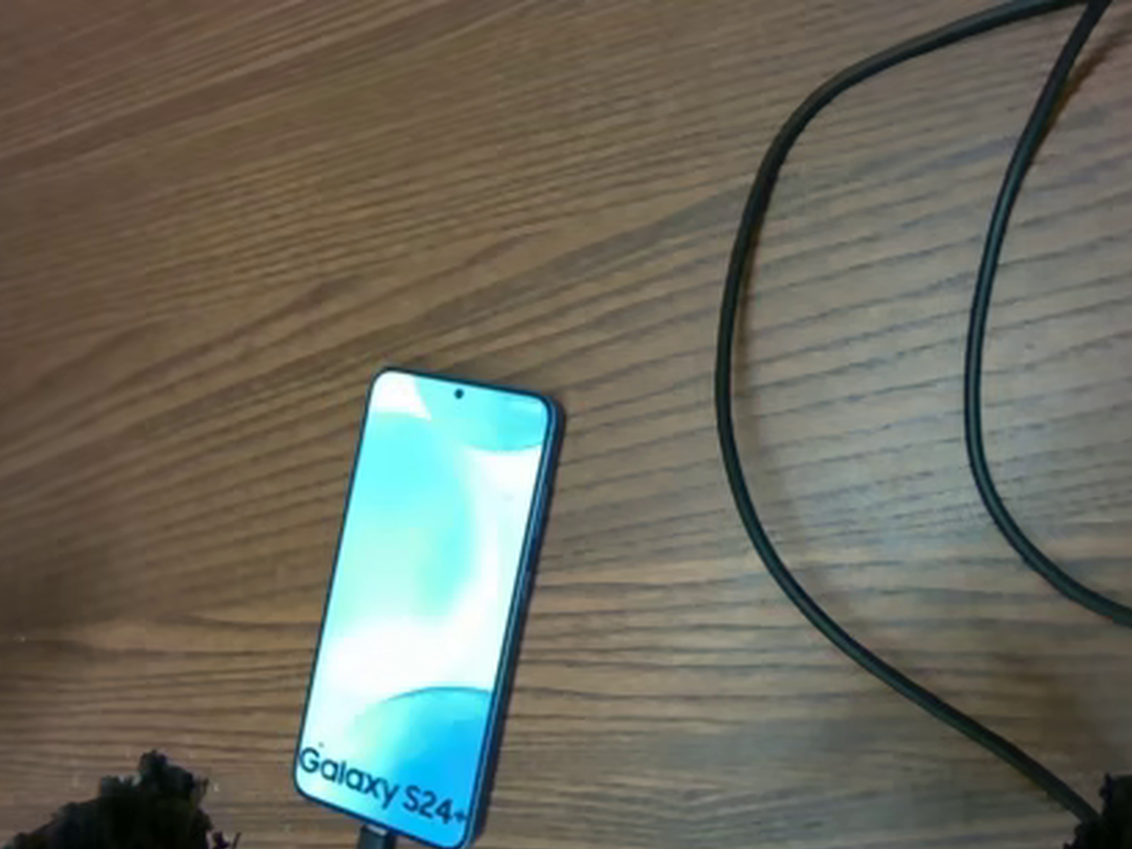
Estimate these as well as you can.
The phone: how long? Measure in cm. Reply in plain English.

Approximately 15.6 centimeters.

How far into the scene is the phone, counting from the camera? Measure in cm. Reply in plain English.

It's 30.5 centimeters away.

